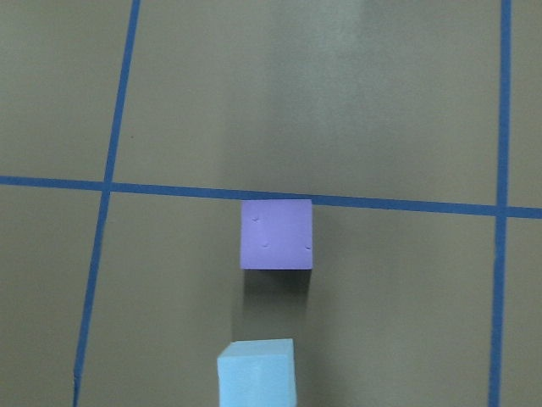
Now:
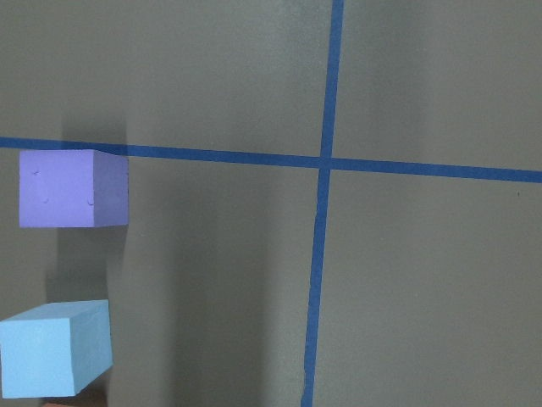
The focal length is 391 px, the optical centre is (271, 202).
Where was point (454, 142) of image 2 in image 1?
out of view
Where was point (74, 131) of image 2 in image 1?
[261, 183]
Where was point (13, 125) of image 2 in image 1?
[206, 178]
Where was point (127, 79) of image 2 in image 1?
[310, 138]
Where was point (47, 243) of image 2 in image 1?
[234, 285]
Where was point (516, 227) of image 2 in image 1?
out of view
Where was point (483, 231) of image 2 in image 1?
out of view
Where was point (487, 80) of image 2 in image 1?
out of view
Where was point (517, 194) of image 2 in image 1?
out of view
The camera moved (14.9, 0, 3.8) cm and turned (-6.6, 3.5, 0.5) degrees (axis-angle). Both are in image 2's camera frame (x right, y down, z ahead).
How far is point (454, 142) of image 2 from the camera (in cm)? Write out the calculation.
Match in image 1: out of view, so can't triangulate
Depth by eye ≈ 34.2 cm
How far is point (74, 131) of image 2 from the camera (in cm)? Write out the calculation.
Match in image 1: (261, 183)
Lens distortion: small
With the camera's turn undone = (261, 183) rotated by (6.6, -3.5, -0.5) degrees = (236, 137)
Disparity in x = 236 - 74 = 162 px
Pixels from centre = 236 - 271 = -35 px
Depth = (focal length × move right - pixels from centre × move ahead) / disparity = (391 × 14.9 - (-35) × 3.8) / 162 = (5825.9 - (-133)) / 162 = 5958.9 / 162 = 36.8 cm
